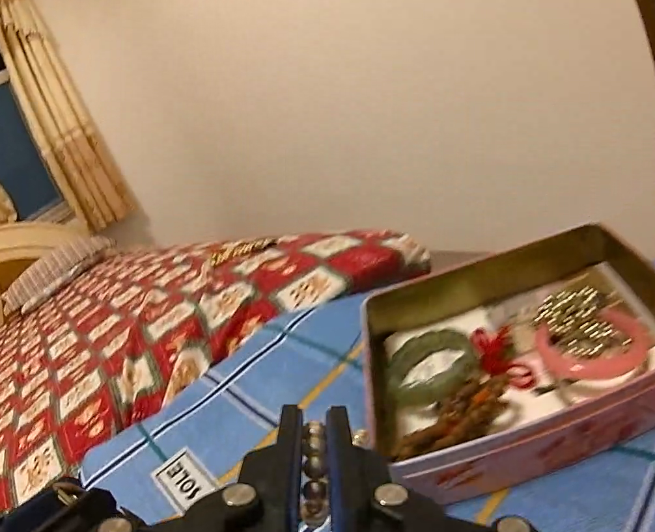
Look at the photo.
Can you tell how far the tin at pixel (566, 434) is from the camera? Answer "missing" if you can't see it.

Around 0.15 metres.

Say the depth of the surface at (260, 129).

The surface at (260, 129) sits about 1.77 metres away.

